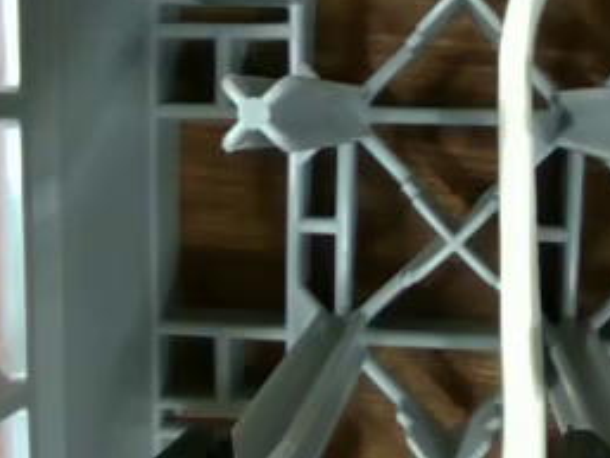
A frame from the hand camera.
Q: Estimate the distance between the camera and point [264, 24].
[1] 0.257 meters
[2] 0.179 meters
[3] 0.370 meters
[4] 0.532 meters
A: [2]
Q: I'd like the distance from the camera to point [119, 383].
[1] 0.290 meters
[2] 0.178 meters
[3] 0.771 meters
[4] 0.473 meters
A: [2]
Q: In this picture, how far from the camera is point [91, 285]?
[1] 0.163 meters
[2] 0.115 meters
A: [1]
